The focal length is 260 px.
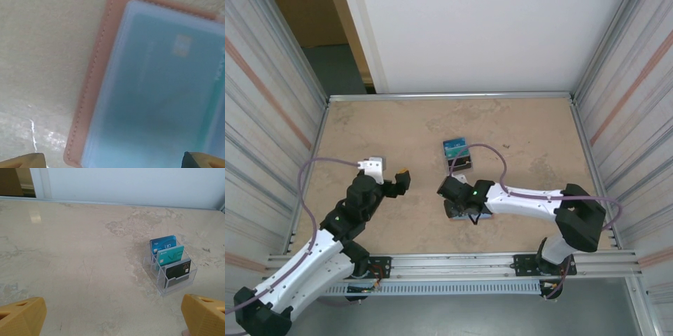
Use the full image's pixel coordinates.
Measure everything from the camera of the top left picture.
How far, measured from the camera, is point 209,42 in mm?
133

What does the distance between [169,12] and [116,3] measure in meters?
0.03

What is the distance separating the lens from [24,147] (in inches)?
6.32

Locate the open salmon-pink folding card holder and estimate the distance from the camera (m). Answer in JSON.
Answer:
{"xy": [95, 66], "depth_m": 0.148}

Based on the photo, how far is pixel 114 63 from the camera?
141 millimetres

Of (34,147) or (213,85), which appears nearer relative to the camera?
(213,85)

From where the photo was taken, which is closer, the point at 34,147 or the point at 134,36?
the point at 134,36

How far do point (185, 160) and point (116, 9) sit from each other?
89mm

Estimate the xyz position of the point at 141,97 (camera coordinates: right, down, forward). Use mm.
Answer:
(15, 7, 141)

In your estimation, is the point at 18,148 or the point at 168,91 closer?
the point at 168,91

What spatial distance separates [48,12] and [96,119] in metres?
0.07

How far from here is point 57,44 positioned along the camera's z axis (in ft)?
0.49

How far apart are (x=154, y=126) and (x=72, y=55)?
0.199 feet

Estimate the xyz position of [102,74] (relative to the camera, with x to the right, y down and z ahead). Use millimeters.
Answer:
(-6, -5, 147)

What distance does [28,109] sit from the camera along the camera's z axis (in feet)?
0.52

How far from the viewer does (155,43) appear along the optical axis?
137 millimetres

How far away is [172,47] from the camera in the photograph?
0.445 feet

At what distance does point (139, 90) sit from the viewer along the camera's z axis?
0.461 ft
